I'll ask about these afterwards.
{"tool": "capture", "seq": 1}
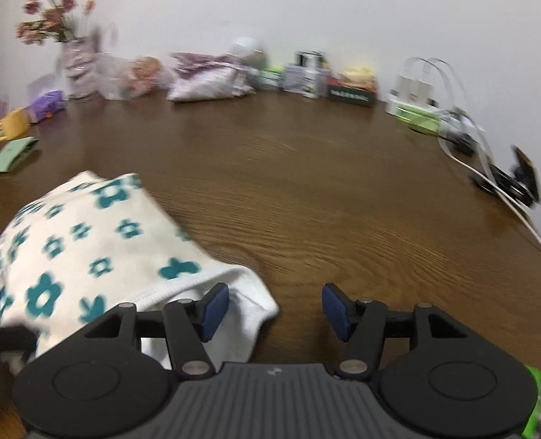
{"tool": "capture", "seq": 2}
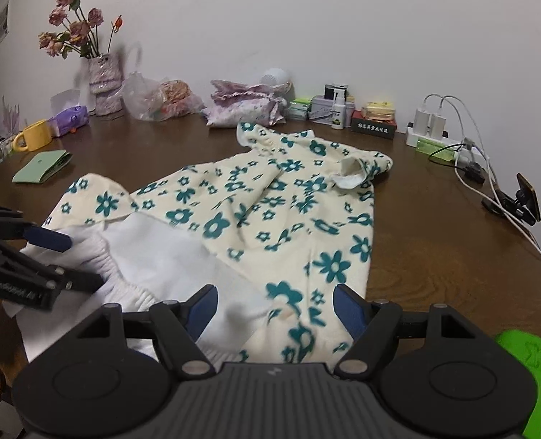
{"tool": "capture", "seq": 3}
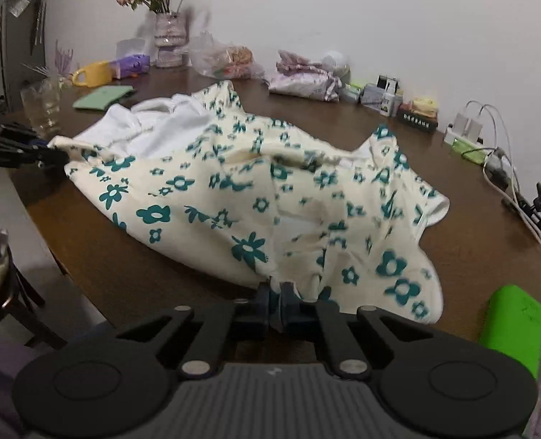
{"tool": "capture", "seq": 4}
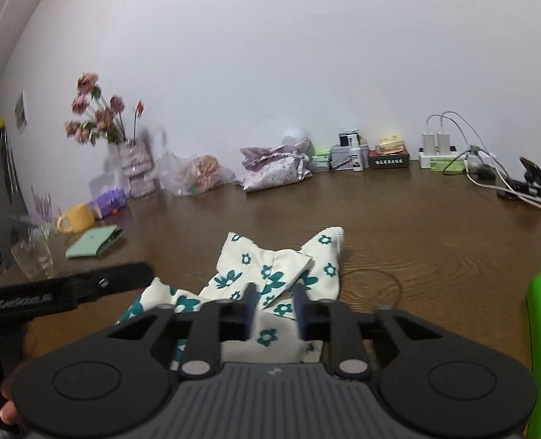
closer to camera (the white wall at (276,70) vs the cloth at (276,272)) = cloth
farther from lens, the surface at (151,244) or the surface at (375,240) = surface at (151,244)
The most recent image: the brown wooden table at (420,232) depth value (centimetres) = 32.3
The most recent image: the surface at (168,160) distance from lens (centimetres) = 78.6
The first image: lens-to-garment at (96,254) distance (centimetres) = 13.9
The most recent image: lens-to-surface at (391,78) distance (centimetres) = 62.0
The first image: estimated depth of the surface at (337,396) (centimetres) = 4.5
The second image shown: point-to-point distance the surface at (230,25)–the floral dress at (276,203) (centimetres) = 64.1
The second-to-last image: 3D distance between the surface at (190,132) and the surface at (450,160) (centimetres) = 48.5
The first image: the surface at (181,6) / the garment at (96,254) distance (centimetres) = 77.1
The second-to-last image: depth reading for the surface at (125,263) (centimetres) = 18.7
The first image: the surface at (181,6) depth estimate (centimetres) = 55.9
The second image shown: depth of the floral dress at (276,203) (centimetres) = 30.7
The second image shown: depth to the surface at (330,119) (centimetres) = 60.9
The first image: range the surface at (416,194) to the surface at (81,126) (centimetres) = 64.6
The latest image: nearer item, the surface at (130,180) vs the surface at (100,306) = surface at (100,306)
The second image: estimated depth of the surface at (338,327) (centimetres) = 17.5
